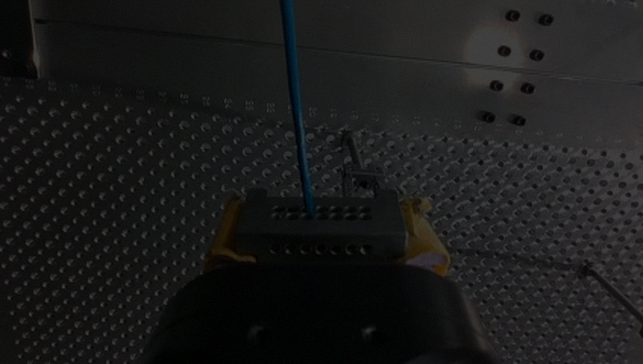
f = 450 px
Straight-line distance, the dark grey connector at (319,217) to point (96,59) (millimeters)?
375 mm.
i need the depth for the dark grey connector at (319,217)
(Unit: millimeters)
118 mm.
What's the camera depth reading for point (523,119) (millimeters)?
432 mm.
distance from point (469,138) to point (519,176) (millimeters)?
68 mm.
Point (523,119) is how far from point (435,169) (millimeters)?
93 mm.
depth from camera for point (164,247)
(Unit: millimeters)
482 mm.
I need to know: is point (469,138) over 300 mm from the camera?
Yes.
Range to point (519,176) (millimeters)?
458 mm.
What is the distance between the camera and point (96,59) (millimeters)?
410 mm.
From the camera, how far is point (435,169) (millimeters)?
454 mm.
